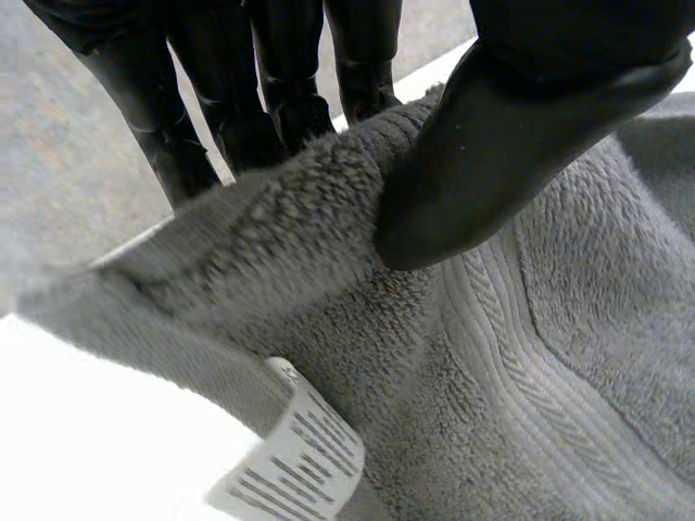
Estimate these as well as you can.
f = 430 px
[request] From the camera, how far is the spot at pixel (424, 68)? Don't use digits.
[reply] Seventy-six centimetres
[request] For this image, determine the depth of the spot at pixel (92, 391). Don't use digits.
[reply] Thirty-seven centimetres
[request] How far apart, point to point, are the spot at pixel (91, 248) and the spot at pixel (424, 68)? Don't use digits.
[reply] Sixty-two centimetres
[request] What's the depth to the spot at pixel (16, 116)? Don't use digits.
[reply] Fifty-two centimetres
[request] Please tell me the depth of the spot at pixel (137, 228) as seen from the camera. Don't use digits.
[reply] Sixty-four centimetres
